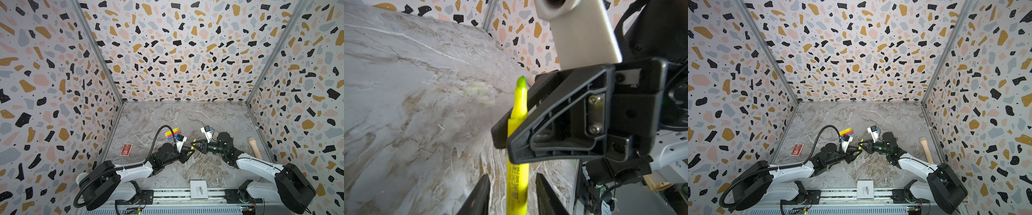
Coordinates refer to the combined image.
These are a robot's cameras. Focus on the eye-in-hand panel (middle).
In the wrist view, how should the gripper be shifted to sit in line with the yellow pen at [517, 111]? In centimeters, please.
0.3 cm to the right, 5.0 cm up
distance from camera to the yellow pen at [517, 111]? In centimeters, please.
8.6 cm
